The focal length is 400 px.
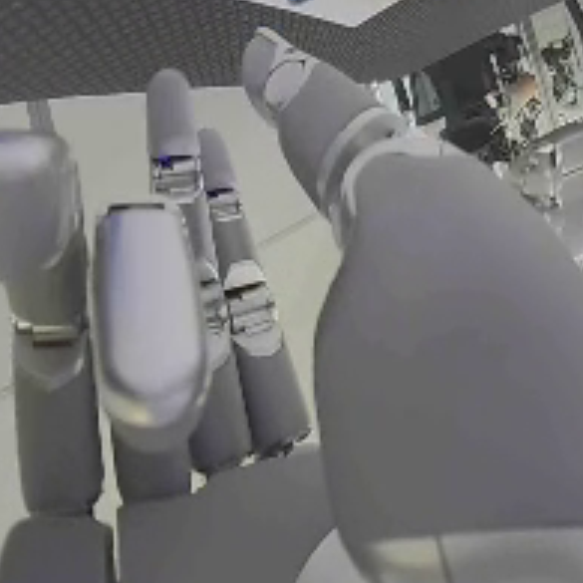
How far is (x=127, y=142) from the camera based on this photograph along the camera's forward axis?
994 millimetres

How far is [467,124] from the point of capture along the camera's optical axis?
1.645m

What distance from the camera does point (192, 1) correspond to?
199 millimetres

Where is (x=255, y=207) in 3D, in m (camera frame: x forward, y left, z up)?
(1.135, 0.103, 0.188)

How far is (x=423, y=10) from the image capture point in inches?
13.86

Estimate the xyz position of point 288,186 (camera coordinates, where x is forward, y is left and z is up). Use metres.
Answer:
(1.176, 0.010, 0.246)

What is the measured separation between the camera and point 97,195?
3.141 ft

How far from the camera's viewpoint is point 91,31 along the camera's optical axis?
183mm

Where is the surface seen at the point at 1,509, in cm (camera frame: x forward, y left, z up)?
(79.4, 68.6, -43.6)

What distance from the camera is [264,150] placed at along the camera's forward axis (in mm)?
1146

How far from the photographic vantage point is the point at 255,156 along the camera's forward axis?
1.139 metres

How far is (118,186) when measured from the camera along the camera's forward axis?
38.64 inches
